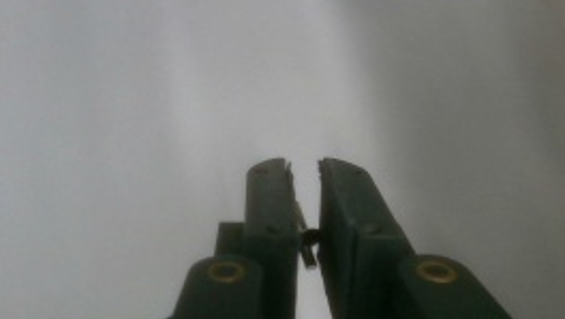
Depth of the surface at (544, 202) from the viewer? Round it. Tell me briefly.
Roughly 15 cm.
From the camera, how far is the surface at (253, 253)? Round it. Tell me briefly.
Approximately 8 cm.
Estimate the distance between the camera and the surface at (531, 208). Round it. Tell me briefly.
It's about 15 cm away.
Let me know the depth of the surface at (24, 78). Round it. Tell me briefly.
Close to 16 cm.
Estimate the real-world distance between the surface at (93, 133) and the surface at (249, 5). Round it. Tell me briefly.
Close to 7 cm.
What's the as-the-crow-flies distance from the surface at (531, 208) to the surface at (48, 140)? Round it. Tell me briefly.
About 16 cm apart.
Please report the distance between the lens and the surface at (48, 140). Round it. Tell me briefly.
Depth: 16 cm.
